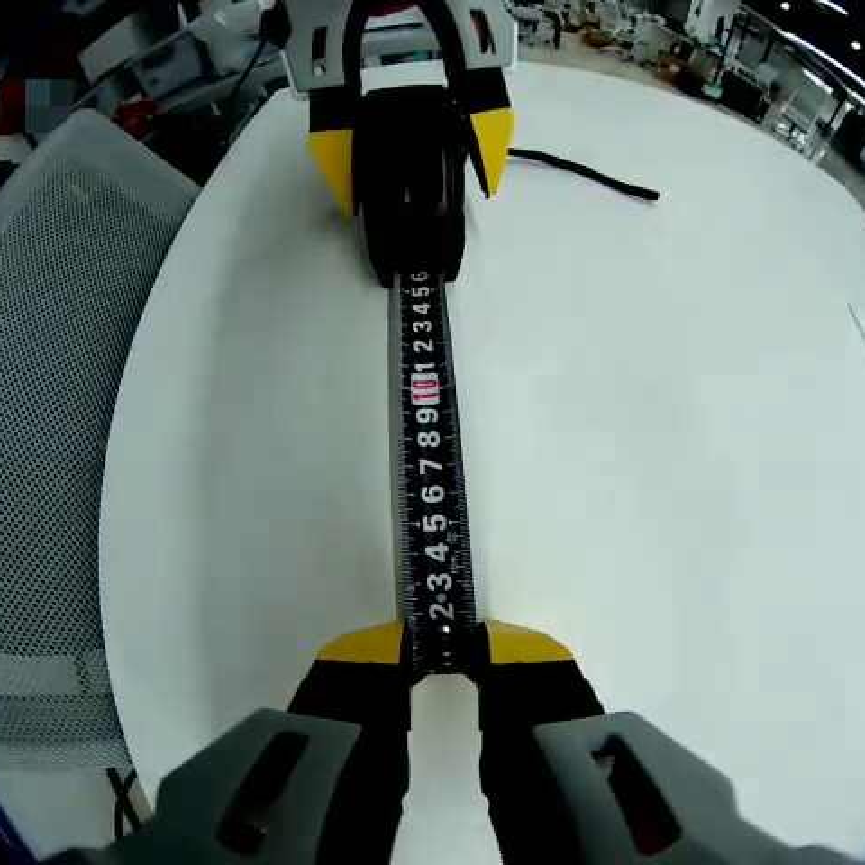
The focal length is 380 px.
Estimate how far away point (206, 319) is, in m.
0.171
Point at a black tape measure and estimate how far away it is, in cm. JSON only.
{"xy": [438, 604], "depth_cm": 11.6}
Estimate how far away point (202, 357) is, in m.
0.164
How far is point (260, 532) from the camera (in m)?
0.138
